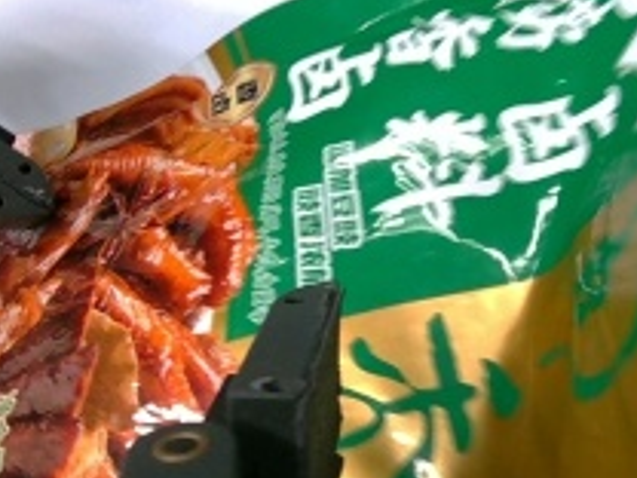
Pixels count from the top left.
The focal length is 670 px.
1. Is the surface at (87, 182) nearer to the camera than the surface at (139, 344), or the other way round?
The surface at (139, 344).
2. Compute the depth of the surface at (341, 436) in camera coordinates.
About 4.6 inches.
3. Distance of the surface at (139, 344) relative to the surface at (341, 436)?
About 2.0 inches.
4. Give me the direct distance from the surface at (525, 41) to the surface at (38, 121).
About 6.6 inches.
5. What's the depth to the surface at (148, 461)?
About 2.7 inches.
